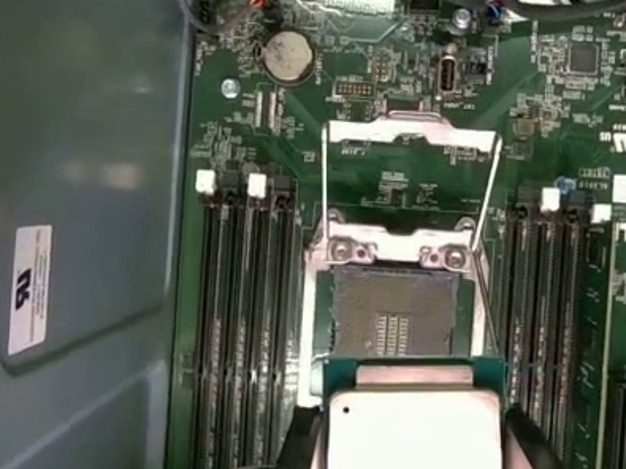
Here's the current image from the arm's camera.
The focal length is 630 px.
Question: Judging from the image, how far is point (525, 465) from point (46, 230) in centimetres? Answer in JSON.
Answer: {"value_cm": 12.3}

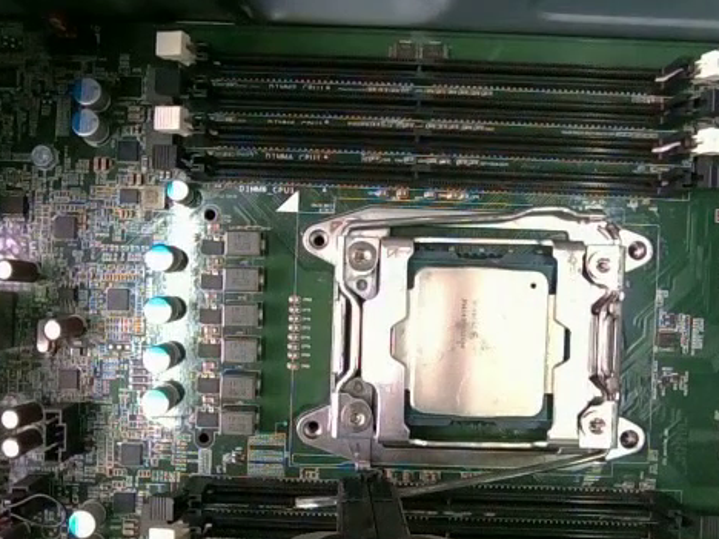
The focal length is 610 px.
Question: Judging from the image, how far is the cpu cover at (367, 343) from point (53, 509) in centimetres? Answer in JSON.
Answer: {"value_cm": 10.6}

